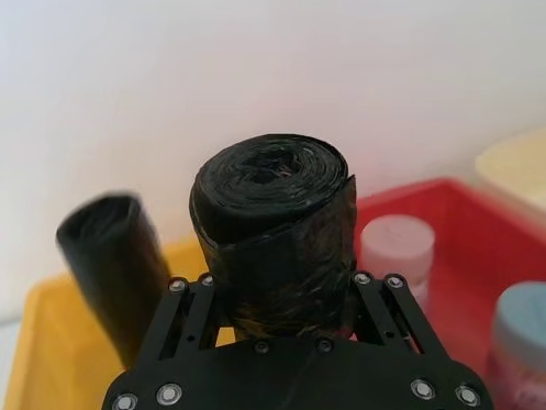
Operator: which one is more distant the surface at (118, 168) or the surface at (499, 95)
Robot: In terms of distance to the camera, between the surface at (118, 168) and the surface at (499, 95) the larger belongs to the surface at (499, 95).
Operator: Can you tell how far the surface at (24, 403) is from the camera?
Robot: From the viewpoint of this photo, the surface at (24, 403) is 258 mm away.
Operator: Find any garbage bag. Give the pixel, then the depth in millimeters.
Robot: (271, 191), 127 mm
